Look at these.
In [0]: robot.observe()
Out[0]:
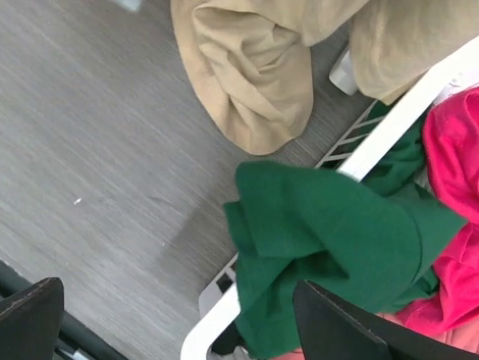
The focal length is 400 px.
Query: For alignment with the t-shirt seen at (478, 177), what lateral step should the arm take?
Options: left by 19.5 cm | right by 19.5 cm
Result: right by 19.5 cm
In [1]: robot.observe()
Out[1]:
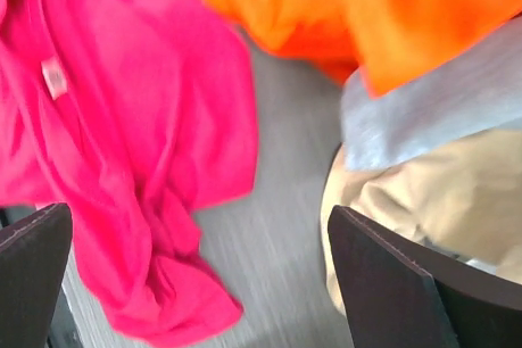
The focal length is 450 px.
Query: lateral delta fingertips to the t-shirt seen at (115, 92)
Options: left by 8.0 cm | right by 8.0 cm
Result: left by 8.0 cm
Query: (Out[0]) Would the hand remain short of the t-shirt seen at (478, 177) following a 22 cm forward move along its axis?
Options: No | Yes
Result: No
